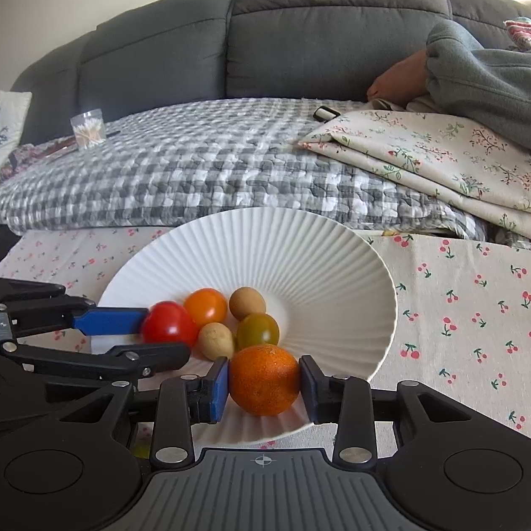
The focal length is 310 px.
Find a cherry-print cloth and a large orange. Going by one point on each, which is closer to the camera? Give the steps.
Cherry-print cloth: pixel (498, 328), depth ≈ 19.7 cm
Large orange: pixel (264, 375), depth ≈ 12.4 cm
Comparison: 12.4 < 19.7
Closer: large orange
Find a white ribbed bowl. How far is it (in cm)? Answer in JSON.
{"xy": [327, 290], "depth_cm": 23.1}
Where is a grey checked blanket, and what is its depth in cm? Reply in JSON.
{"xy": [176, 165], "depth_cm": 36.9}
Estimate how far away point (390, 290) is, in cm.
19.6
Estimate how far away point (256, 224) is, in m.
0.282
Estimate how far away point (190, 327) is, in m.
0.204
